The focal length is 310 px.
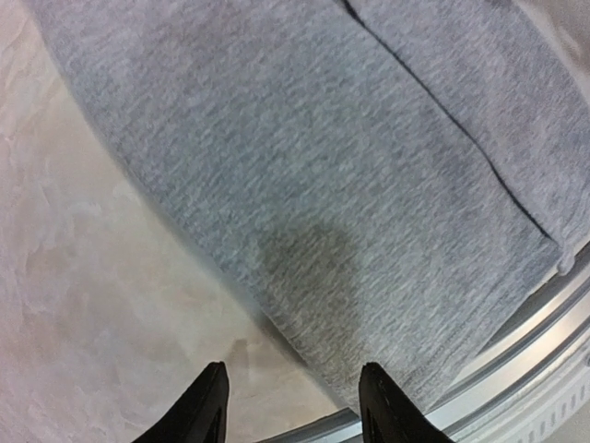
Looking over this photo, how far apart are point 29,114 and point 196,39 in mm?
98

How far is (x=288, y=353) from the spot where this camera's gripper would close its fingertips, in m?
0.037

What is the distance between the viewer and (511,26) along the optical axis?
123mm

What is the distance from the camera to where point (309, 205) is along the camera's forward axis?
125 millimetres

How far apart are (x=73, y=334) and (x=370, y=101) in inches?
7.09

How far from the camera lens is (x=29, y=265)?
0.122 m

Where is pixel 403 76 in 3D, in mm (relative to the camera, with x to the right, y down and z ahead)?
(49, -62, 123)

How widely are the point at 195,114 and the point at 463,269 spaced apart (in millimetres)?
137

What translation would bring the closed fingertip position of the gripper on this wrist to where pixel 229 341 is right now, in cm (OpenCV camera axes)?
(-2.8, 0.1, 3.5)

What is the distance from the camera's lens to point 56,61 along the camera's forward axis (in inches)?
4.56

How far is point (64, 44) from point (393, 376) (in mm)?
233

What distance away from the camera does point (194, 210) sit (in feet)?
0.396

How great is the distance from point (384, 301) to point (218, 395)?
8.0 cm

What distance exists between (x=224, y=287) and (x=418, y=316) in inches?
3.42

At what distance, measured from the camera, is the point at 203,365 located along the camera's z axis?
128 mm

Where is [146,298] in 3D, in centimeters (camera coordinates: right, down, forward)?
(-6.5, 3.6, 12.5)

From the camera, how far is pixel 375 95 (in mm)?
123

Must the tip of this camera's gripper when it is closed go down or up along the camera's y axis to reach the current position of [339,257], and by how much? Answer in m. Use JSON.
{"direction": "up", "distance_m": 0.036}

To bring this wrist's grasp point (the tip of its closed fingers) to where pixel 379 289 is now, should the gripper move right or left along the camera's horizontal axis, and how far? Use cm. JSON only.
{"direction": "right", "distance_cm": 3.7}

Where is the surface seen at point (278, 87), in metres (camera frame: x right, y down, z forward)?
(-0.006, -0.053, 0.122)

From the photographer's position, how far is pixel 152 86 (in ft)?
0.391

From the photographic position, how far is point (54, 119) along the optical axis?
0.118 meters
